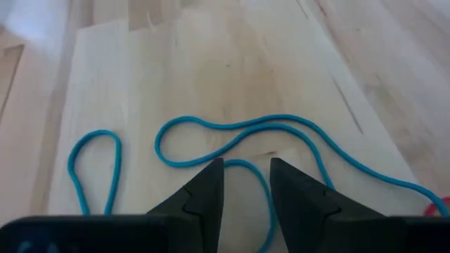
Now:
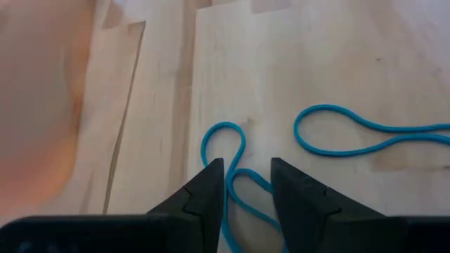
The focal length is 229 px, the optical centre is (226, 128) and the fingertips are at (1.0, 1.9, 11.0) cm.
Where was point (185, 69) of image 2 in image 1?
[60, 92]
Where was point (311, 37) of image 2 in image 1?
[178, 51]
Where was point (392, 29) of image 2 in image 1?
[241, 38]
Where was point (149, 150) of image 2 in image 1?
[13, 174]
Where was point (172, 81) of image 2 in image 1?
[45, 104]
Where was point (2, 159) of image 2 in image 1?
out of view
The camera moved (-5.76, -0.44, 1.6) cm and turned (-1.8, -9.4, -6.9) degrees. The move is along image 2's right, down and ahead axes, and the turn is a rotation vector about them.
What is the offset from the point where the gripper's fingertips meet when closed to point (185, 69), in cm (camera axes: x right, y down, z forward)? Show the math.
In image 1: (60, 92)
Lens distortion: small
Without the rotation = (60, 92) rotated by (1.8, 9.4, 6.9) degrees = (116, 72)
Disparity in x = 116 - 185 = -69 px
Pixels from centre = 116 - 226 = -110 px
Depth = (focal length * move right - pixels from centre * move ahead) / disparity = (229 * (-5.76) - (-110) * 1.6) / (-69) = (-1319.04 - (-176)) / (-69) = -1143.04 / (-69) = 16.6 cm
Right of the camera = (x - centre x) * depth / focal length = (185 - 226) * 16.6 / 229 = -3.0 cm
Down from the camera = (y - centre y) * depth / focal length = (69 - 128) * 16.6 / 229 = -4.3 cm
From the fingertips = (right, down, depth) - fingertips = (-3.0, -4.3, 16.6) - (1.0, 1.9, 11.0) = (-4.0, -6.2, 5.6) cm
If I closed now, would that point be between the fingertips? no
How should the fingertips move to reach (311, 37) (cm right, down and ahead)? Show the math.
In image 1: (178, 51)
Lens distortion: small
Without the rotation = (178, 51) rotated by (1.8, 9.4, 6.9) degrees = (226, 41)
Disparity in x = 226 - 311 = -85 px
Pixels from centre = 226 - 226 = 0 px
Depth = (focal length * move right - pixels from centre * move ahead) / disparity = (229 * (-5.76) - 0 * 1.6) / (-85) = (-1319.04 - 0) / (-85) = -1319.04 / (-85) = 15.5 cm
Right of the camera = (x - centre x) * depth / focal length = (311 - 226) * 15.5 / 229 = 5.8 cm
Down from the camera = (y - centre y) * depth / focal length = (37 - 128) * 15.5 / 229 = -6.2 cm
From the fingertips = (right, down, depth) - fingertips = (5.8, -6.2, 15.5) - (1.0, 1.9, 11.0) = (4.8, -8.1, 4.5) cm
If I closed now, would that point be between the fingertips? no
